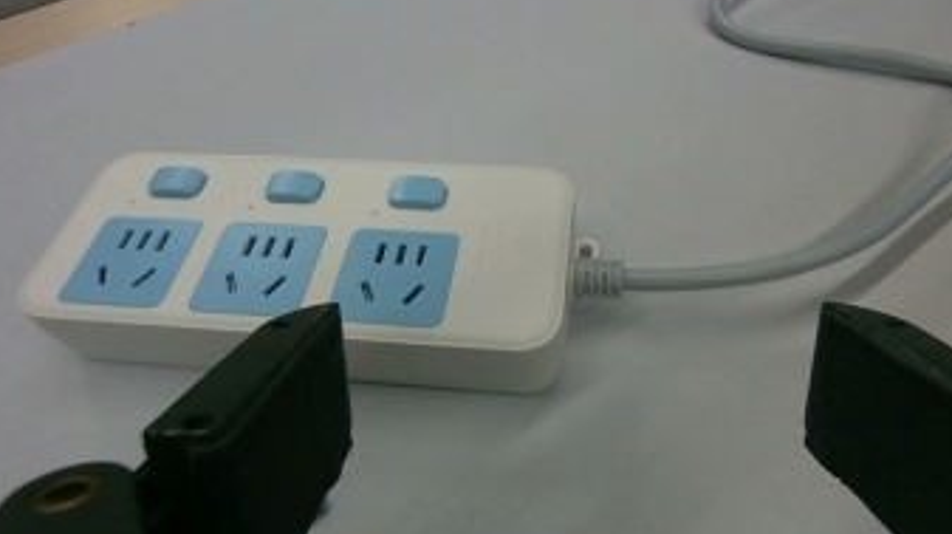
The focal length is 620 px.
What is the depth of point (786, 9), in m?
0.31
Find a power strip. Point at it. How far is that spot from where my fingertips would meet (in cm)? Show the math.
Where the fingertips would meet: at (583, 335), depth ~ 11.4 cm
Power strip: at (207, 241), depth ~ 19.3 cm
Forward = object depth - fingertip depth = 19.3 - 11.4 = 7.9 cm
Right of the fingertips ~ -11.2 cm
Down from the fingertips ~ -2.4 cm
Straight-line distance = sqrt(forward**2 + right**2 + down**2) = sqrt(7.9**2 + (-11.2)**2 + (-2.4)**2) = 13.9 cm
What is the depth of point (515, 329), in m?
0.17
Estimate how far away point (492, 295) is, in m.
0.18
